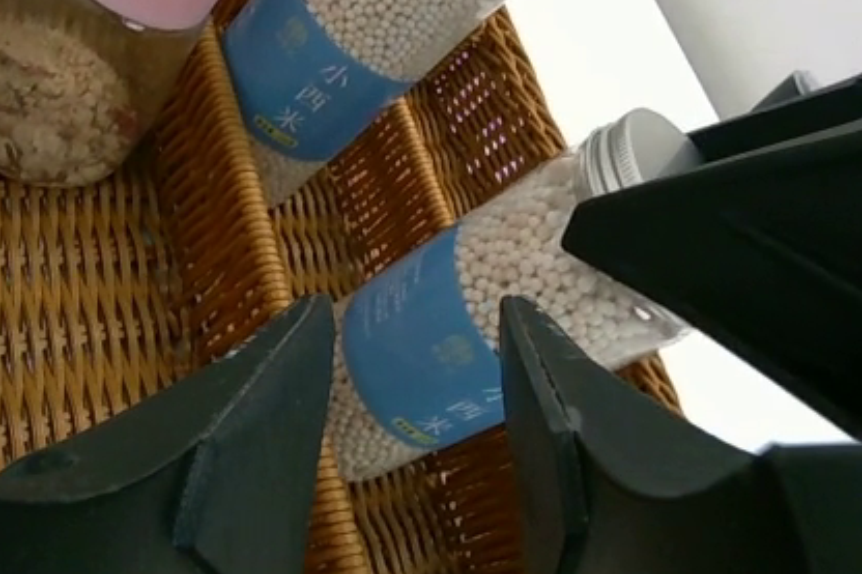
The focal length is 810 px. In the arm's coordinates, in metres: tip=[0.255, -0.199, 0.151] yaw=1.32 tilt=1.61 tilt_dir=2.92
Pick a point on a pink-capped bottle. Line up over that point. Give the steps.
Pink-capped bottle: at (65, 54)
Where the gripper would land: (110, 525)
Error right in the picture ≈ -0.067 m
Error up in the picture ≈ 0.096 m
Picture right, in the arm's axes = (cos(yaw), sin(yaw)) = (cos(1.32), sin(1.32)) = (0.248, 0.969)
Picture up, in the arm's axes = (-sin(yaw), cos(yaw)) = (-0.969, 0.248)
Move = error right × picture right + error up × picture up = -0.067 × (0.248, 0.969) + 0.096 × (-0.969, 0.248) = (-0.110, -0.041) m
Target = tip + move = (0.255, -0.199) + (-0.110, -0.041) = (0.145, -0.240) m
Distance to move = √((-0.110)² + (-0.041)²) = 0.117 m
Lined up before the move (within 0.02 m)? 0.117 ≥ 0.02, so no
